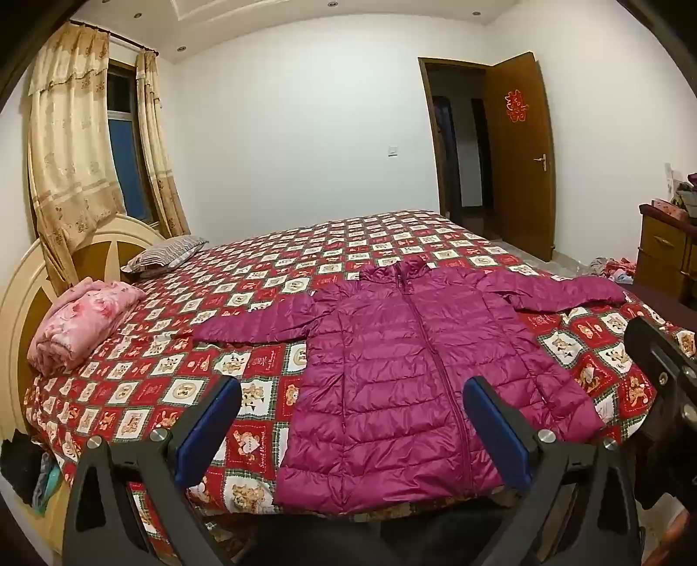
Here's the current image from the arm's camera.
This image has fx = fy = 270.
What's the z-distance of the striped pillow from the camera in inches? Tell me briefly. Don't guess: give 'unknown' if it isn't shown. In this image, the depth of the striped pillow is roughly 50.0 inches.
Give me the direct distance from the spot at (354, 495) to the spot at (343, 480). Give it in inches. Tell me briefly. The Euclidean distance from the spot at (354, 495) to the spot at (343, 480) measures 0.9 inches.
